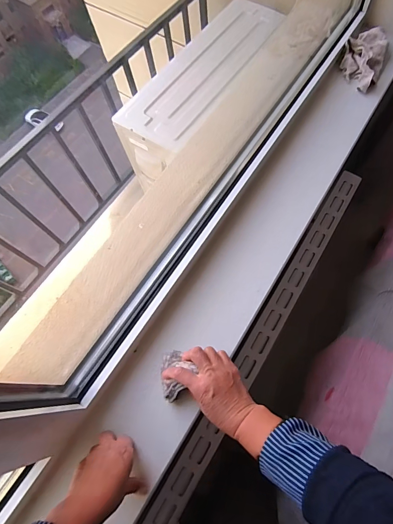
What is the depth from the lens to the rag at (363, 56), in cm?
80.8
